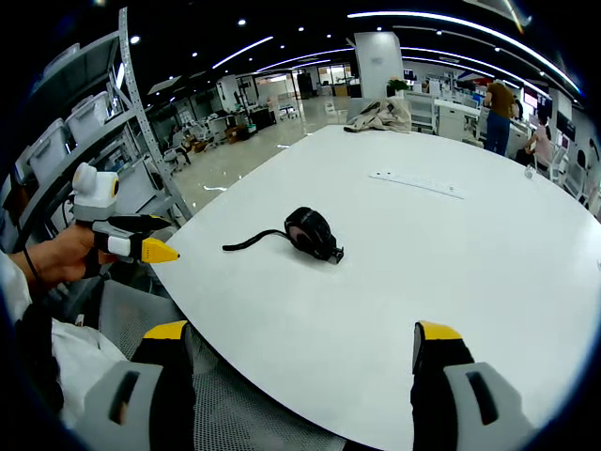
### Which of these is closer to the viewer: pixel (308, 356) or pixel (322, 283)?
a) pixel (322, 283) b) pixel (308, 356)
b)

### How far is pixel (231, 297) from where the picture was taken?
a) 341 mm b) 221 mm
a)

### Tell me the distance from the viewpoint to pixel (245, 134).
a) 8868 mm b) 4169 mm
b)

